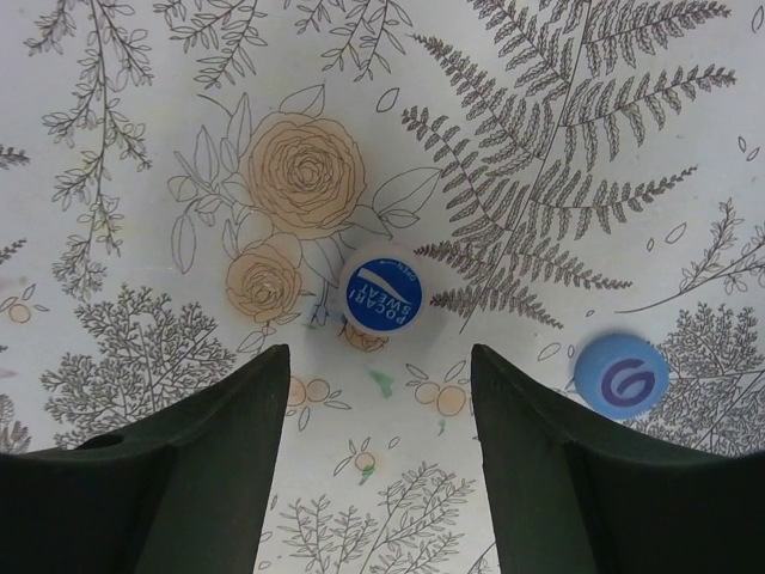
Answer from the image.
Q1. As pictured, are the gripper fingers to the right or the left of the blue cap at (619, 371)?
Options: right | left
A1. left

Q2. Relative to the blue label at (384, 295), which way is the blue cap at (619, 371) in the photo: right or left?
Options: left | right
A2. right

Q3. Will the fingertips go beyond the blue label if the gripper is pushed forward 3.3 cm?
Options: Yes | No
A3. Yes

